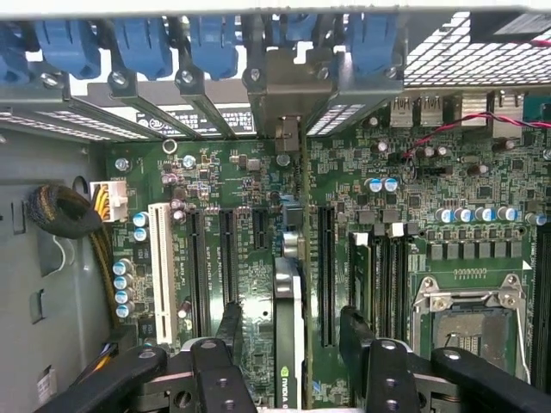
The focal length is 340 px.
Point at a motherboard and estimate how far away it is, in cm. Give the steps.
Location: (419, 240)
Edges: (122, 285), (536, 245)
Apparent size = √((536 − 122)² + (285 − 245)²) = 416 px
Physical size ≈ 26.7 cm
Depth = focal length × physical size / apparent size = 340 × 26.7 / 416 = 21.8 cm
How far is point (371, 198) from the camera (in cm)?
21.4
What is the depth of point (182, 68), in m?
0.098
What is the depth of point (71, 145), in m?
0.184
